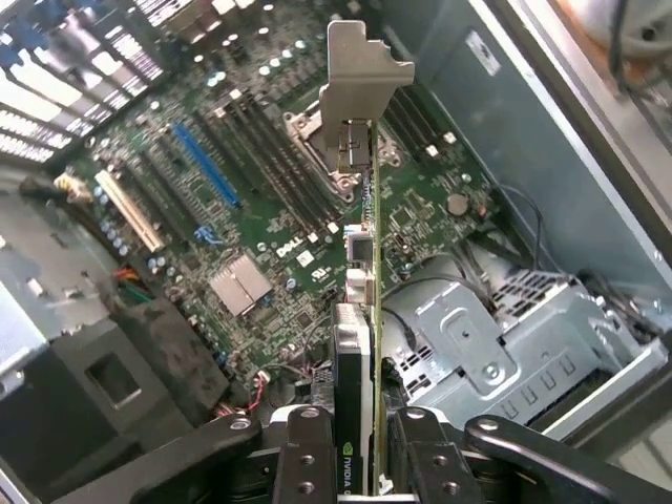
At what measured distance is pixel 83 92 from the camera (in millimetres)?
328

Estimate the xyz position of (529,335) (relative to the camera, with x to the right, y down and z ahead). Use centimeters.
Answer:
(15.1, 6.1, 31.9)

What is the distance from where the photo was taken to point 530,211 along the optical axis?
1.207ft

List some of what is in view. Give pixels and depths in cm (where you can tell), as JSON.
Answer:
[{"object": "metal drive cage", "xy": [494, 348], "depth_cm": 31.8}, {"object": "gpu", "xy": [362, 316]}, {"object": "green motherboard", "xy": [264, 221], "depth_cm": 39.0}]

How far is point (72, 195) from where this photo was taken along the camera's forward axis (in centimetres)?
36.1

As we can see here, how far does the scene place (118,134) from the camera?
1.259 feet

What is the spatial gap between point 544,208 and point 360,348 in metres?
0.278

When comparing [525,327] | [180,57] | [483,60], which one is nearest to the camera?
[483,60]

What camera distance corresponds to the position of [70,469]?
0.804 ft

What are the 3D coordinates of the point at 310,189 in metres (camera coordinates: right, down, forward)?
(-0.023, -0.063, 0.387)

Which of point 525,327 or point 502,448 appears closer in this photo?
point 502,448

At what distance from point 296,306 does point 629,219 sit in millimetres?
268

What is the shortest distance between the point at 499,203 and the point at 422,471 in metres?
0.358

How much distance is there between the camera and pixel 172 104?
1.261ft

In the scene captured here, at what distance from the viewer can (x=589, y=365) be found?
32.0 cm

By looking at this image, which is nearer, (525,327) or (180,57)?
(525,327)

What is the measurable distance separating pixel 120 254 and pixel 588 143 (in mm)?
384

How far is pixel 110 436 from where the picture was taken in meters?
0.246
